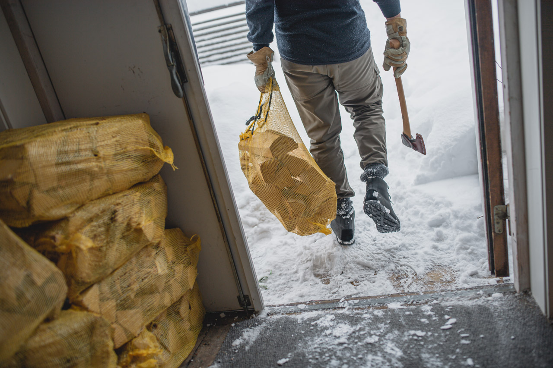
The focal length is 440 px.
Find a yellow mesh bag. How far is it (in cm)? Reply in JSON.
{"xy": [284, 168], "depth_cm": 168.2}
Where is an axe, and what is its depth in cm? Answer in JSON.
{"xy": [405, 117], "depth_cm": 203.3}
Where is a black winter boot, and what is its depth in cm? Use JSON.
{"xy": [379, 199], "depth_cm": 188.4}
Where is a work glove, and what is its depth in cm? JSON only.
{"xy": [400, 52], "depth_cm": 192.5}
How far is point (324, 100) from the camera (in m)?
1.915
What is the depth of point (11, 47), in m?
1.425
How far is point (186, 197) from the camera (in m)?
1.594
